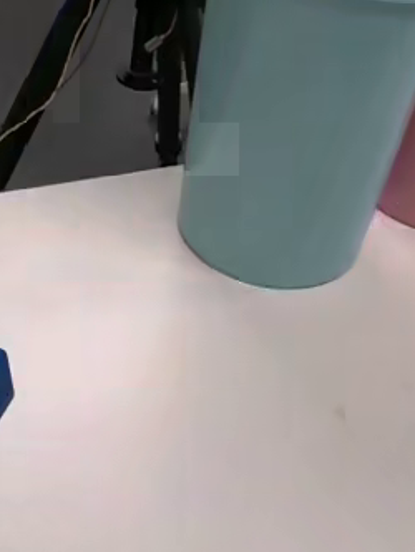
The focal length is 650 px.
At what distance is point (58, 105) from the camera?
2384 millimetres

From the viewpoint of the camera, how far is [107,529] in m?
0.332

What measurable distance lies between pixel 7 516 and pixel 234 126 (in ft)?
0.791

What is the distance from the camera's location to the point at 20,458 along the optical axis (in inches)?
13.91

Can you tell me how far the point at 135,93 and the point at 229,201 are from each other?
7.346 ft

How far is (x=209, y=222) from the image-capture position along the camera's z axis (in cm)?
46.0

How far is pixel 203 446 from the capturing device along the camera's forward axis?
371mm

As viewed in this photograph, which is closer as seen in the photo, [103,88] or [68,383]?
[68,383]

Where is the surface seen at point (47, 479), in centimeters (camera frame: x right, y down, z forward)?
(-7.8, 9.9, 34.7)

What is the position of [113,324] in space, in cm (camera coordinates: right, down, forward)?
(-5.9, 2.9, 43.0)

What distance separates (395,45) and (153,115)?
7.071 feet

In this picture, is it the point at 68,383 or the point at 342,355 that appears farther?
the point at 342,355

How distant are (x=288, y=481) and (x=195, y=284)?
0.157 metres

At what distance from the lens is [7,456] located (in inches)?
13.91

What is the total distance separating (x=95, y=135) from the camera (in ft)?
7.353

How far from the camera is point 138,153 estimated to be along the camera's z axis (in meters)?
2.188

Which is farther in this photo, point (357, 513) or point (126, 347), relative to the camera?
point (126, 347)
